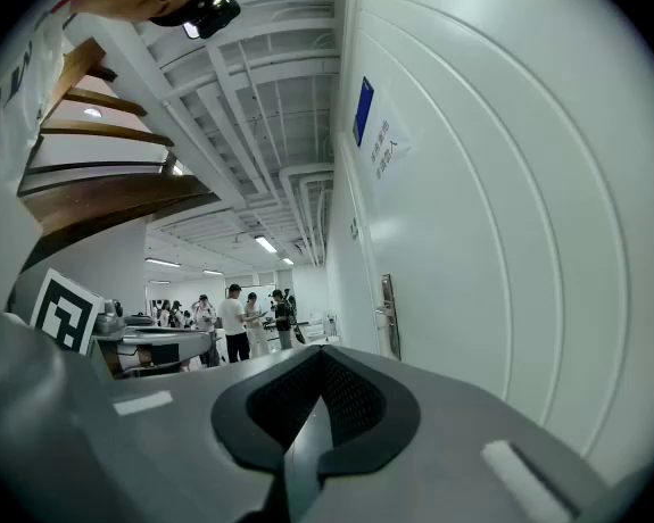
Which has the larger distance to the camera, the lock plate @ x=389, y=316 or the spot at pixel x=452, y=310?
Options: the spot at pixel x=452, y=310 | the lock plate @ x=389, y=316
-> the lock plate @ x=389, y=316
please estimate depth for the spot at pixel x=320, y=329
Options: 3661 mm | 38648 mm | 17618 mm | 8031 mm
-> 3661 mm
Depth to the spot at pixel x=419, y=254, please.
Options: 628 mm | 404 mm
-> 404 mm
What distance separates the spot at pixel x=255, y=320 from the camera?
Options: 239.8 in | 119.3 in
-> 119.3 in
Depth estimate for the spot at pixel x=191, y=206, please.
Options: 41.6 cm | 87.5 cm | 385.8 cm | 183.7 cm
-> 183.7 cm
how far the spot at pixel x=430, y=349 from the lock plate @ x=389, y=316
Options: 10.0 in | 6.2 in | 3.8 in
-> 10.0 in
